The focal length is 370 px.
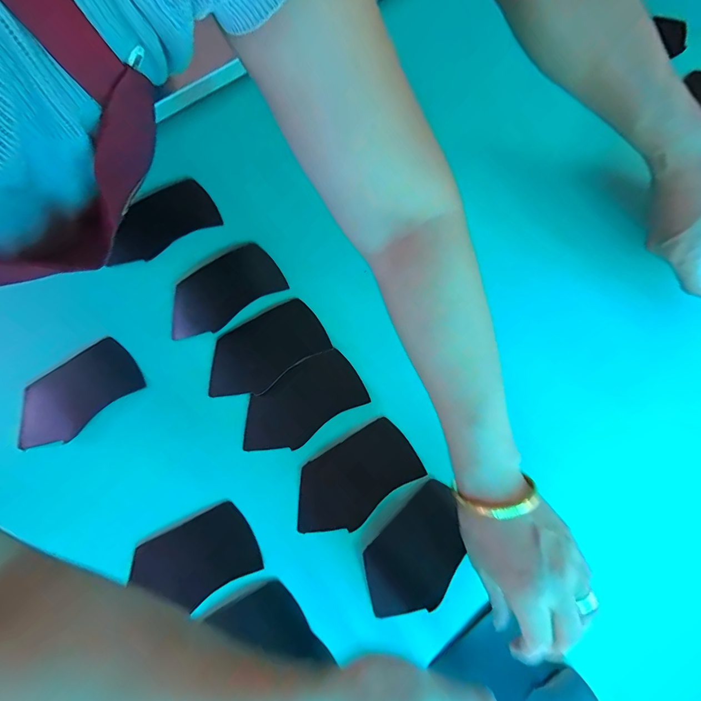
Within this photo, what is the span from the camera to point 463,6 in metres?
0.491

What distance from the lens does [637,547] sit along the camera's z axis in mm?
560

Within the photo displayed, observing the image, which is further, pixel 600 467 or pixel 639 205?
pixel 600 467

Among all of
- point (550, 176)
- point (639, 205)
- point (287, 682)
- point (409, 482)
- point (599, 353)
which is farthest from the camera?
point (599, 353)

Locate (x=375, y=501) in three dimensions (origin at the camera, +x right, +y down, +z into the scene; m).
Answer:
(0.024, 0.144, 0.355)

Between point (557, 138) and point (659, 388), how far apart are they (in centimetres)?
37.7

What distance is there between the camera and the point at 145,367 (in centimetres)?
39.1

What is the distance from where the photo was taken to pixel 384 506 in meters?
0.357

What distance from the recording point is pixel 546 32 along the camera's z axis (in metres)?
0.291

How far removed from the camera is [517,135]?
52.7cm

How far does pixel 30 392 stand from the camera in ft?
1.262

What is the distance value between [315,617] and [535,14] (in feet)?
1.768

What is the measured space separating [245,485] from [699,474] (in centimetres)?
61.8

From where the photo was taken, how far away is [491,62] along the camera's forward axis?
501 millimetres

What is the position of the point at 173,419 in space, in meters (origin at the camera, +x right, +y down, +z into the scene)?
(-0.181, 0.070, 0.379)

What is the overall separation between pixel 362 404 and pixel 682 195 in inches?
13.11

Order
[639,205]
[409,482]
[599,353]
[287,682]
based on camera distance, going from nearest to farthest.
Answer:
[287,682] → [409,482] → [639,205] → [599,353]

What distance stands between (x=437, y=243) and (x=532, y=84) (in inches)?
15.61

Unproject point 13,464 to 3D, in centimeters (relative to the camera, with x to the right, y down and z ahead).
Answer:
(-33.6, 11.4, 37.2)

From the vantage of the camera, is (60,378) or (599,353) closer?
(60,378)

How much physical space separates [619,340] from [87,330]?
70.8 cm

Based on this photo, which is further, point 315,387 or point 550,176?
point 550,176

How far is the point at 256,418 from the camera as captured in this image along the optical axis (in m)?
0.376
